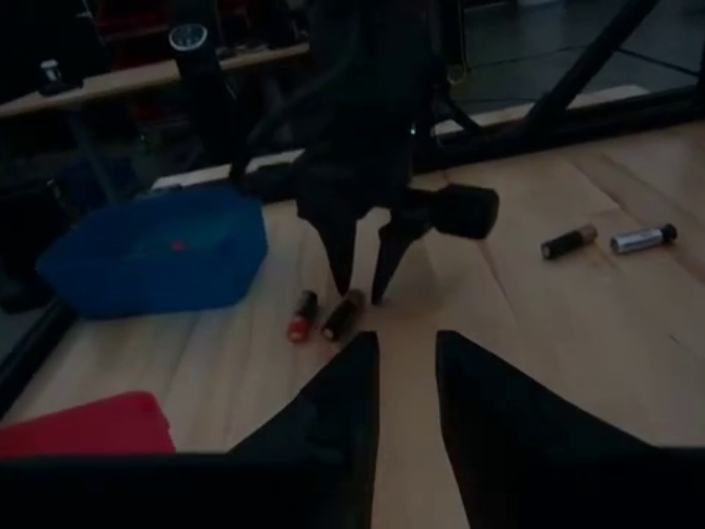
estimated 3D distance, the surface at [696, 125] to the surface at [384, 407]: 21 in
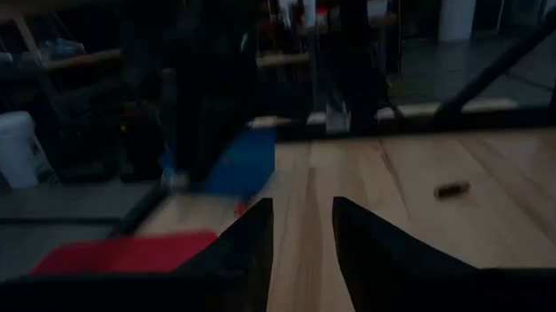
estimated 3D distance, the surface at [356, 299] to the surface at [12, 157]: 136 in
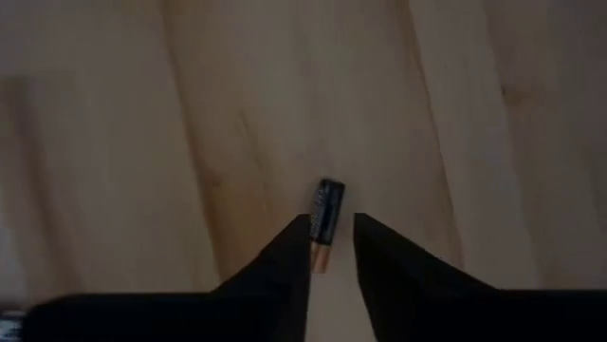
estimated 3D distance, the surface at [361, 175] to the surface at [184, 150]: 4 in
